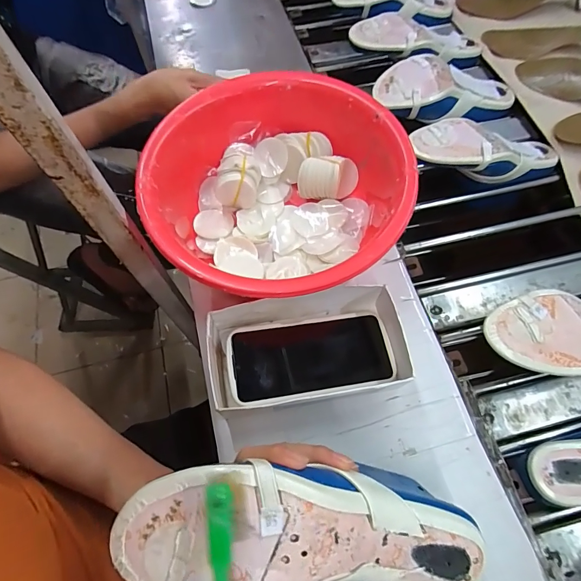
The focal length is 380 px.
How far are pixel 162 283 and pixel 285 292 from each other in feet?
0.74

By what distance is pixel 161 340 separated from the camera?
4.148ft

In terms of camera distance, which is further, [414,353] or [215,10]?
[215,10]

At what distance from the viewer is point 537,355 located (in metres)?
0.38

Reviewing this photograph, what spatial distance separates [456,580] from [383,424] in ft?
0.46

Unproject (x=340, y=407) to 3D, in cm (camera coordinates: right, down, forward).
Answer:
(5.2, 12.1, 39.0)

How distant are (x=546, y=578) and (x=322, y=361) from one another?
264 mm

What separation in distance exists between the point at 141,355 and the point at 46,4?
94.1 cm

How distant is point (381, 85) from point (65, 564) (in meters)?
0.65

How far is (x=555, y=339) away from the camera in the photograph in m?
0.38

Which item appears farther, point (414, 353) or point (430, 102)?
point (430, 102)

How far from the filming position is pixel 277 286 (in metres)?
0.34

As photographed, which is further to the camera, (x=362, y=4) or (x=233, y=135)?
(x=362, y=4)

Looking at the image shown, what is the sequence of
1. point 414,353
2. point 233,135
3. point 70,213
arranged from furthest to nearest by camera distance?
point 70,213 > point 233,135 > point 414,353

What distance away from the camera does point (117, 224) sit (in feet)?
1.22

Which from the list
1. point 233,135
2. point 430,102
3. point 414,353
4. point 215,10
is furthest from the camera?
point 215,10

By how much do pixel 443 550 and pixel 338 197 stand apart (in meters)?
0.38

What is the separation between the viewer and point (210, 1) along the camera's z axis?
0.72 metres

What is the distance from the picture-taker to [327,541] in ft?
0.72

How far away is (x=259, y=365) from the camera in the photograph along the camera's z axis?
37.8 centimetres

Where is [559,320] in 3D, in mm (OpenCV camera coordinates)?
(276, 31, 389)

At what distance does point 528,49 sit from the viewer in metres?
0.69

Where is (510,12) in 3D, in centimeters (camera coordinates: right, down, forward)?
(43.4, -54.8, 74.7)
